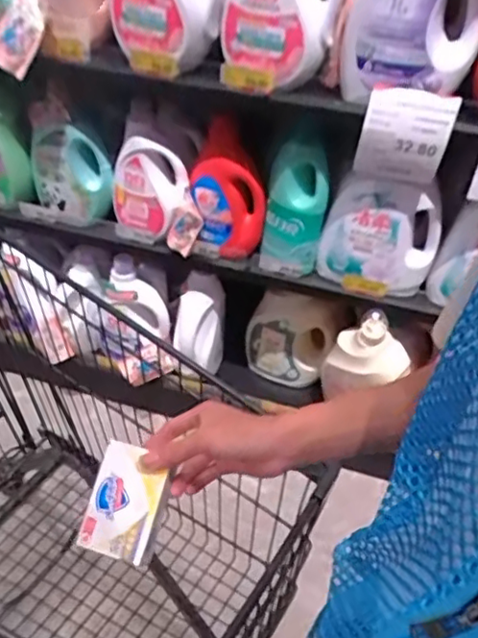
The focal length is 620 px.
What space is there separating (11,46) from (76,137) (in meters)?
0.354

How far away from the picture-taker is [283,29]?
3.788 feet

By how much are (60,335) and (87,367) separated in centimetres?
12.3

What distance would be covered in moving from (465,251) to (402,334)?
410 mm

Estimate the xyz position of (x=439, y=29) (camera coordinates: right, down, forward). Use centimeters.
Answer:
(32.9, -47.6, 112.0)

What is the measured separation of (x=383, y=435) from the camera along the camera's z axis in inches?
20.15

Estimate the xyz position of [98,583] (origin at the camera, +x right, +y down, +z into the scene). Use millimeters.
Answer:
(-220, 414, 923)

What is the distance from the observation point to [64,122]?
148.2cm

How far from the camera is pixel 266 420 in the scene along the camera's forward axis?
0.517 m

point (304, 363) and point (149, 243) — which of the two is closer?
point (149, 243)

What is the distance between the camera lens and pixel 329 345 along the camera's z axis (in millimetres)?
1746

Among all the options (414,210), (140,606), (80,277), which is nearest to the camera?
(140,606)

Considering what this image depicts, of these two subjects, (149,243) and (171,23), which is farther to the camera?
(149,243)

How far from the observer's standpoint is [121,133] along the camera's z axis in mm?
1480

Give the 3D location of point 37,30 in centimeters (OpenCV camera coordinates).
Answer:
(-36.5, -51.7, 115.1)

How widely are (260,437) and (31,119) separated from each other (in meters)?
1.249

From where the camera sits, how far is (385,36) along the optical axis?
1.110 m

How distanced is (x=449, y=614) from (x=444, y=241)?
1233 mm

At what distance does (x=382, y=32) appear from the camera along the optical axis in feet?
3.635

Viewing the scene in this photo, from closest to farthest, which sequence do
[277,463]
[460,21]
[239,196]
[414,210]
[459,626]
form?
[459,626] → [277,463] → [460,21] → [414,210] → [239,196]

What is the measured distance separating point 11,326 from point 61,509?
973 mm

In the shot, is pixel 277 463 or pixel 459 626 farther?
pixel 277 463

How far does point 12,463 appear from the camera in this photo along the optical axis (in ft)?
3.631
